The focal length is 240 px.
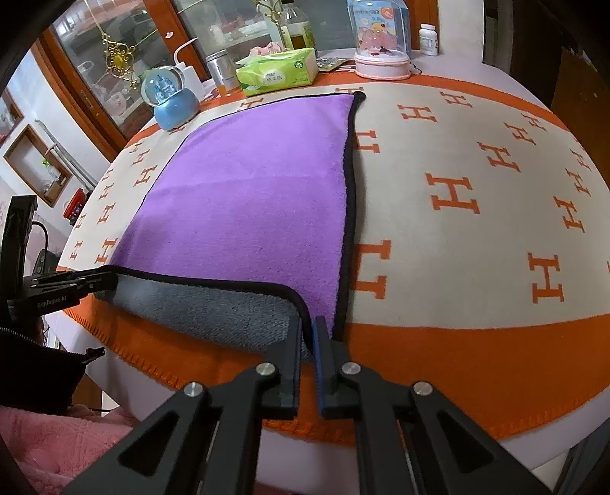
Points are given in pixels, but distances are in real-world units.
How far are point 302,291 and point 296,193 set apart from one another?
0.090m

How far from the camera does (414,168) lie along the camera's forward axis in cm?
19.1

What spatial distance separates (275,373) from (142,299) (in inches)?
6.94

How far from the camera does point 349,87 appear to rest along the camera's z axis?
29.8 centimetres

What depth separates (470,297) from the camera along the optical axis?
0.131 m

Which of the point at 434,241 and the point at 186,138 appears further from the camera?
the point at 186,138

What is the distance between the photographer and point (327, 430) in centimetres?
11.5

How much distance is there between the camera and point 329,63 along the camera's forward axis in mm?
376

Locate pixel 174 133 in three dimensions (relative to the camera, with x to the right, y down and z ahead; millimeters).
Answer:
(-270, -264, 371)

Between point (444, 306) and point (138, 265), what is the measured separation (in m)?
0.286

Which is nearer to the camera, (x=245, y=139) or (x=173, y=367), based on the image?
(x=173, y=367)

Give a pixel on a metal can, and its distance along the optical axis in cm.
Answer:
[223,70], 33.9 cm

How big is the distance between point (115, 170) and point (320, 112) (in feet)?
1.710

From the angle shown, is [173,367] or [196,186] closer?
[173,367]

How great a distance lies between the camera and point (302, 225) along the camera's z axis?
0.594 ft

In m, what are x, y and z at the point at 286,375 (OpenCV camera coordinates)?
(-0.007, 0.039, 0.072)

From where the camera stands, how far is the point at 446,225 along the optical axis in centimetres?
15.9

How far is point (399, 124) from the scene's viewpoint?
0.228 meters
